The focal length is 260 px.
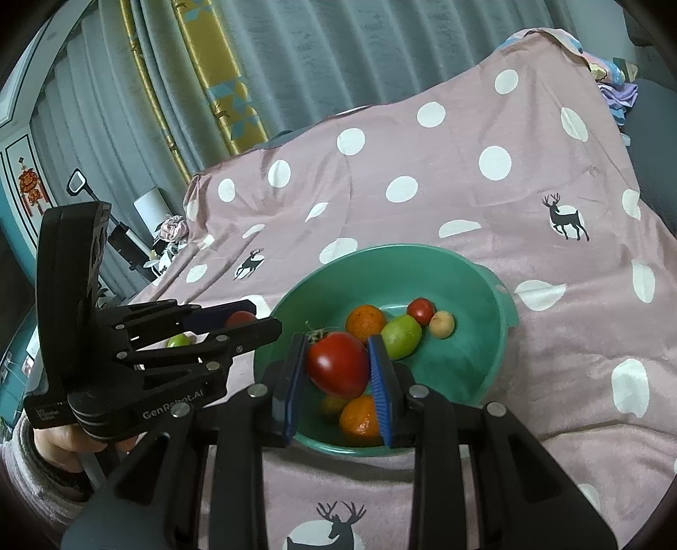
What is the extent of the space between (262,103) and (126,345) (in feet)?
3.63

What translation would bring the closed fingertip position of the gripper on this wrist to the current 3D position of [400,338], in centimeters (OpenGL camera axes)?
(5.4, -2.1, -10.1)

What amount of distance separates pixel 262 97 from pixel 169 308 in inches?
41.34

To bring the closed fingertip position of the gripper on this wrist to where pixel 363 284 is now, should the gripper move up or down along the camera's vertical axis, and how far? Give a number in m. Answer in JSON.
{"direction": "up", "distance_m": 0.027}

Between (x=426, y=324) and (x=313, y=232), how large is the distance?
0.33 meters

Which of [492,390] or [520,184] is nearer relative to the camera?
[492,390]

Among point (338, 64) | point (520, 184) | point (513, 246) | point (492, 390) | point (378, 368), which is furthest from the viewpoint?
point (338, 64)

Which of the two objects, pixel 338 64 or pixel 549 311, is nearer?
pixel 549 311

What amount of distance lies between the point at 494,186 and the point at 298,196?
0.46 meters

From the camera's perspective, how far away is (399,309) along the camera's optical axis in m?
0.28

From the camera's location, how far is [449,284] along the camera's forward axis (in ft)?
0.78

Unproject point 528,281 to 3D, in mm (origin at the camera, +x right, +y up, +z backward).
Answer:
(224, -6, -250)

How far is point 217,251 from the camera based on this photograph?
0.64 meters

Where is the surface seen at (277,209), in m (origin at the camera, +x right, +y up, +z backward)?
(-0.169, 0.179, -0.664)

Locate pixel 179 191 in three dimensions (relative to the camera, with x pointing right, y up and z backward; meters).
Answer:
(-0.903, 0.475, -1.198)

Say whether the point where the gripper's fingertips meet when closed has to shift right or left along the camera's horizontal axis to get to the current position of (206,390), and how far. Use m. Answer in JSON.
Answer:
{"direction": "left", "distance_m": 0.063}

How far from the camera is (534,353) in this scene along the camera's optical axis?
19.0 cm

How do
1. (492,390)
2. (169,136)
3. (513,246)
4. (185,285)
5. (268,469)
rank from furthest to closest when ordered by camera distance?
(169,136) → (185,285) → (513,246) → (492,390) → (268,469)

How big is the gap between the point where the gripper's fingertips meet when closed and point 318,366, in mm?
28

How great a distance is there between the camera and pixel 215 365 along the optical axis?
0.11m

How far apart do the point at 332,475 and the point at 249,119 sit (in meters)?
1.22

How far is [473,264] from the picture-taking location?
20.1 cm

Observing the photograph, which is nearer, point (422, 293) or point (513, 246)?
point (422, 293)

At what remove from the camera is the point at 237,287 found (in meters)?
0.46

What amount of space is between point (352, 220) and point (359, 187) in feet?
0.35

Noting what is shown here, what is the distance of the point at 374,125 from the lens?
532 mm

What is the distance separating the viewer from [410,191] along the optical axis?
49.0 cm
